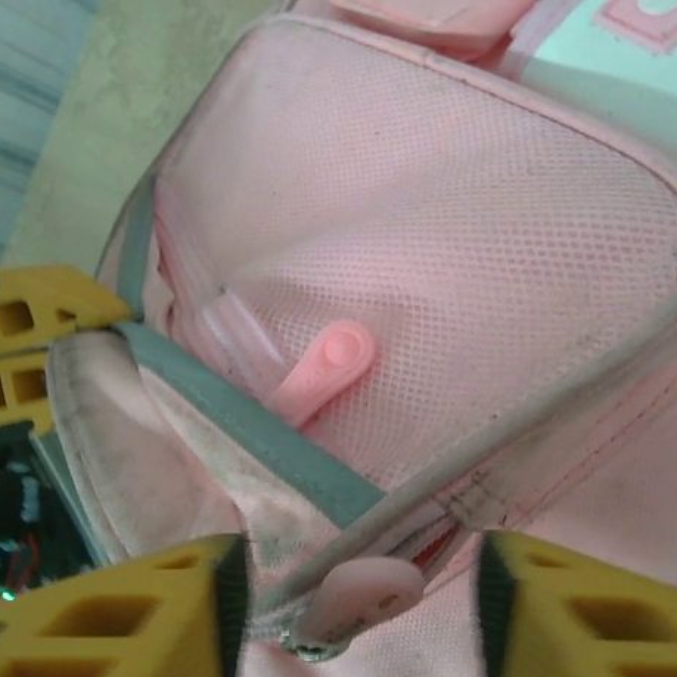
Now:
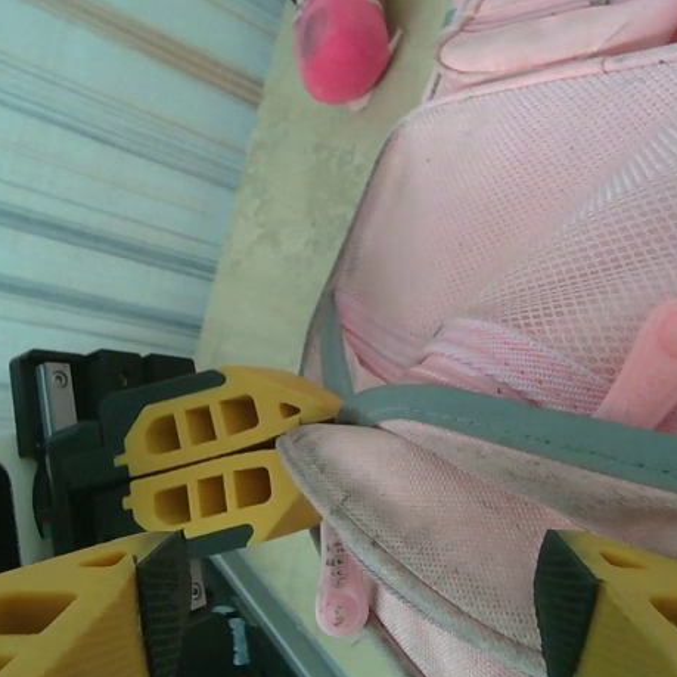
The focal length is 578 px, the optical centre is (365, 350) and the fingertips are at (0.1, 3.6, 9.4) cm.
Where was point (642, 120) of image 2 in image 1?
[431, 132]
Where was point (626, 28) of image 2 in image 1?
[463, 15]
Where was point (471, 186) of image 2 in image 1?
[295, 135]
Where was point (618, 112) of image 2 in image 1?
[418, 115]
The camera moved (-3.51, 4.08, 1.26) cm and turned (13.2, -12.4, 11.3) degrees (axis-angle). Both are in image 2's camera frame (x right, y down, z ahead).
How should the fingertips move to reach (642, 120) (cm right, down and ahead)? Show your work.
Match in image 1: (431, 132)
Lens distortion: small
Corrected for the turn = (431, 132) rotated by (-13.2, 12.4, -11.3) degrees = (523, 248)
Parallax in y = 248 - 120 = 128 px
Pixels from centre = 248 - 350 = -102 px
Depth = (focal length * move down - pixels from centre * move ahead) / parallax = (578 * 4.08 - (-102) * 1.26) / 128 = (2358.24 - (-128.52)) / 128 = 2486.76 / 128 = 19.4 cm
Right of the camera ~ 9.4 cm
Down from the camera ~ -7.9 cm
Offset = (right, down, depth) - fingertips = (9.4, -7.9, 19.4) - (0.1, 3.6, 9.4) = (9.3, -11.5, 10.0) cm
Between the fingers? no
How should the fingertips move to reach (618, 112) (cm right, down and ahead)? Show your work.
Match in image 1: (418, 115)
Lens distortion: small
Corrected for the turn = (418, 115) rotated by (-13.2, 12.4, -11.3) degrees = (507, 236)
Parallax in y = 236 - 112 = 124 px
Pixels from centre = 236 - 350 = -114 px
Depth = (focal length * move down - pixels from centre * move ahead) / parallax = (578 * 4.08 - (-114) * 1.26) / 124 = (2358.24 - (-143.64)) / 124 = 2501.88 / 124 = 20.2 cm
Right of the camera = (x - centre x) * depth / focal length = (618 - 365) * 20.2 / 578 = 8.8 cm
Down from the camera = (y - centre y) * depth / focal length = (112 - 350) * 20.2 / 578 = -8.3 cm
Offset = (right, down, depth) - fingertips = (8.8, -8.3, 20.2) - (0.1, 3.6, 9.4) = (8.7, -11.9, 10.8) cm
Between the fingers? no
